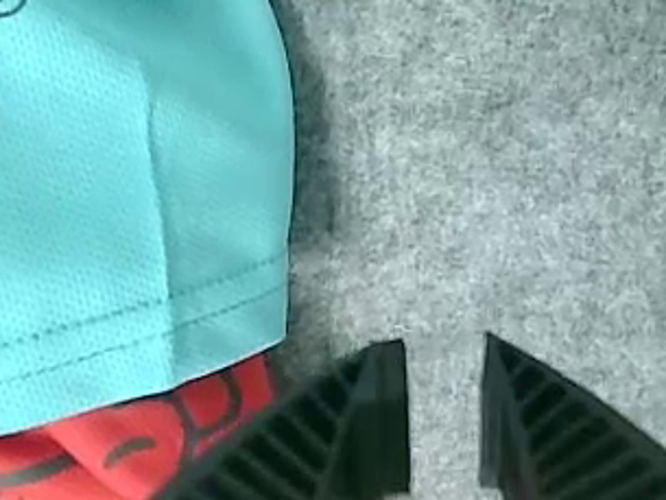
please estimate depth for the teal shirt seen at (5, 73)
(Unit: millimetres) 186
What depth would a depth sensor at the camera report for the point at (228, 284)? (Unit: millimetres) 205
From the camera, how far is the point at (1, 70)? (Unit: millimetres) 186
Farther one, the point at (180, 446) or the point at (335, 479)? point at (180, 446)
Say the depth of the point at (627, 477). (Unit: millimetres) 107
What depth does the camera see the point at (57, 1) at? (Unit: millimetres) 189
Say the depth of the point at (448, 191). (Unit: millimetres) 238
